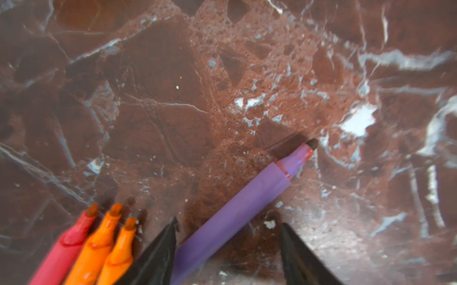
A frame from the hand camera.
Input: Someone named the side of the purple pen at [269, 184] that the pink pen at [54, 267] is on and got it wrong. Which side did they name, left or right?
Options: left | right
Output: right
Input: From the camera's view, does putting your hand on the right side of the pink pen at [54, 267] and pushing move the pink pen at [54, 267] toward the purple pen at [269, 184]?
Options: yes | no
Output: no
